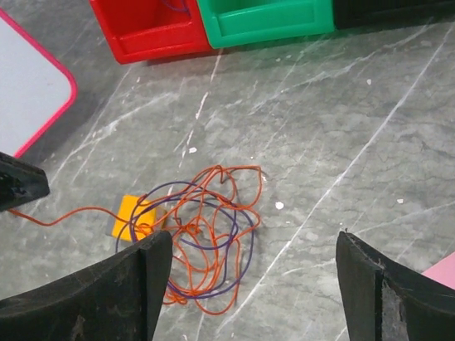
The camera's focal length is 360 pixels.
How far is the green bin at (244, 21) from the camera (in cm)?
33.5
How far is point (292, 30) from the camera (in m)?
0.313
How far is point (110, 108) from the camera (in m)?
0.423
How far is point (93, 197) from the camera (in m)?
0.398
